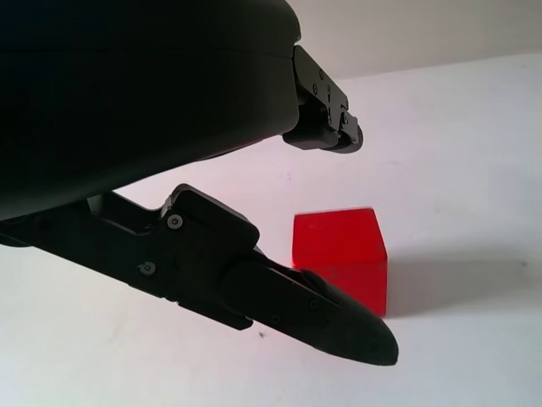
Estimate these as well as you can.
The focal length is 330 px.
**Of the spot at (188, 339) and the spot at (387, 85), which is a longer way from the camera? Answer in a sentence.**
That's the spot at (387, 85).

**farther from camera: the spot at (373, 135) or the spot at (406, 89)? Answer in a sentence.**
The spot at (406, 89) is more distant.

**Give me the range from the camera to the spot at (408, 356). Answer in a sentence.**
The spot at (408, 356) sits about 0.174 metres away.

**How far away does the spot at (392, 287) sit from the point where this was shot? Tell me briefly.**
About 0.207 metres from the camera.

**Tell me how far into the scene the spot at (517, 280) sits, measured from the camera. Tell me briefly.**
Looks like 0.193 metres.

